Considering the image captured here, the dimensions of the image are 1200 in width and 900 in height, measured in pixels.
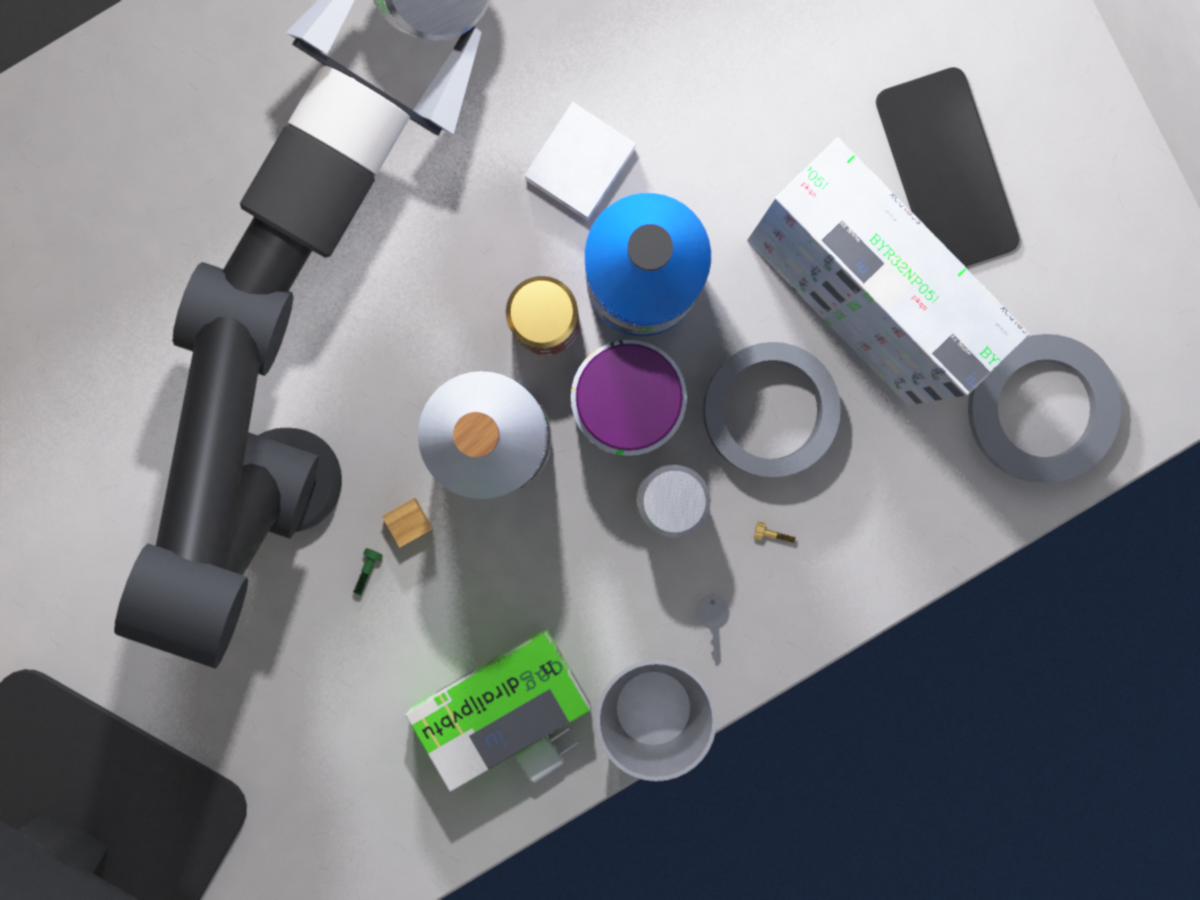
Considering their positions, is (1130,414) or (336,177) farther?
(1130,414)

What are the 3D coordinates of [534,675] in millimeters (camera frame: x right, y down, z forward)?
(-50, 171, 1862)

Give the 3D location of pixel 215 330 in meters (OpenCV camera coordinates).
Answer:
(-0.266, -0.083, 1.702)

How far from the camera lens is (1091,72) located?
1930mm

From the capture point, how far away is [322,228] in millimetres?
1714

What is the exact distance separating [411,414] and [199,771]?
324 mm

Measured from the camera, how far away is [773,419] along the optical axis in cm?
192.9

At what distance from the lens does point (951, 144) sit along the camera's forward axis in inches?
75.64

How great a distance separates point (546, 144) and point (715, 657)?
0.420 m

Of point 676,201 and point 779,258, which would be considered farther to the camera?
point 779,258

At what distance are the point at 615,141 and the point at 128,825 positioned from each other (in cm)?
65.3

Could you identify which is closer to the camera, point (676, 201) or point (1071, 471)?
point (676, 201)

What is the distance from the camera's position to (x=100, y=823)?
1.918m

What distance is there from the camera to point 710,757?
111.06 inches

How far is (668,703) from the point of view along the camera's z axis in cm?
192.4

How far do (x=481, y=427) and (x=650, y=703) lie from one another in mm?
391

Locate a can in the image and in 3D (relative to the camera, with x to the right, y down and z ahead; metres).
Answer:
(543, 315), at (-0.041, -0.098, 1.795)

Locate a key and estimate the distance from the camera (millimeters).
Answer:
[713,620], 1925 millimeters

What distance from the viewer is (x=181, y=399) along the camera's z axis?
1929 millimetres
